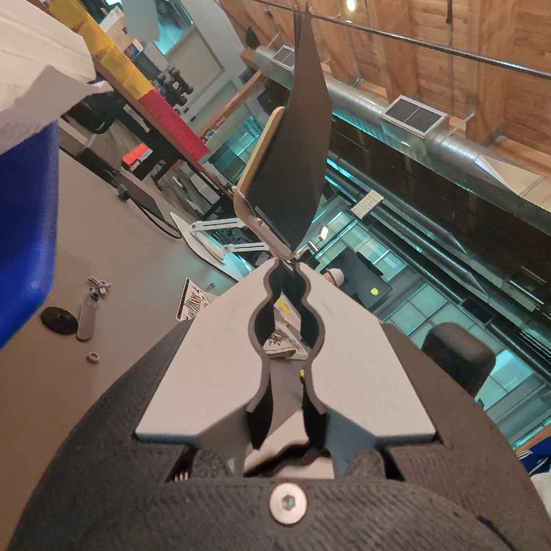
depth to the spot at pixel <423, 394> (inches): 2.7
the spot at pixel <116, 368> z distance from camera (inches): 9.2
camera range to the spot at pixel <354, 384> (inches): 2.9
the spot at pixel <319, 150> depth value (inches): 31.8
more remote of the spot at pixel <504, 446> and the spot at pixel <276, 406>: spot at pixel <276, 406>
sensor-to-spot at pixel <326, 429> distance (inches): 2.7
